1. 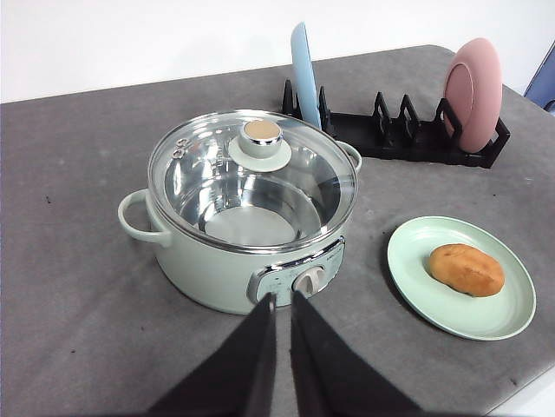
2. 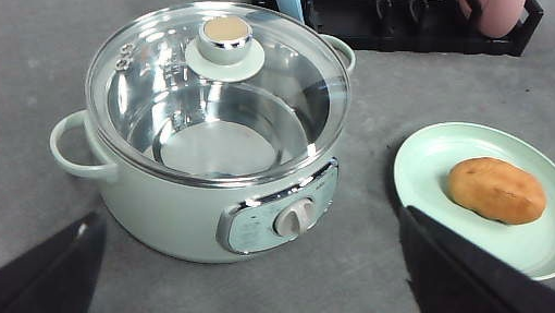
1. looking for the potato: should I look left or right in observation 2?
right
